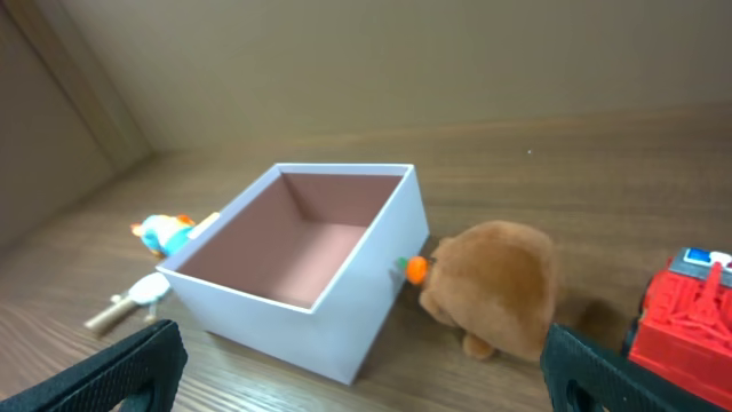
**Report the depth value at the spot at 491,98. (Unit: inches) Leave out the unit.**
23.1

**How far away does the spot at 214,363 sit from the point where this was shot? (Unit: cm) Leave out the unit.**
35.0

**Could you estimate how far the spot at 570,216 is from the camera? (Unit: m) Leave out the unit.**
0.378

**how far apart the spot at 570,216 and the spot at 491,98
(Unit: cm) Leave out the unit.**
27.4

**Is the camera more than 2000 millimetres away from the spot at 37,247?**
No

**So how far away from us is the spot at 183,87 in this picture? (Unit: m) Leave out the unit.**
0.843

